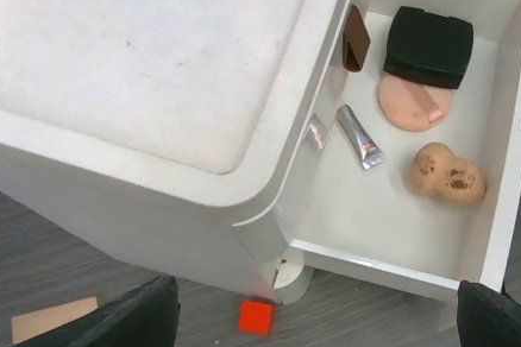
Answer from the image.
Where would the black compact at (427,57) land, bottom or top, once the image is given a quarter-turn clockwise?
bottom
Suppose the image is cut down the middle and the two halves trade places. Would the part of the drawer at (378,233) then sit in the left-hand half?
yes
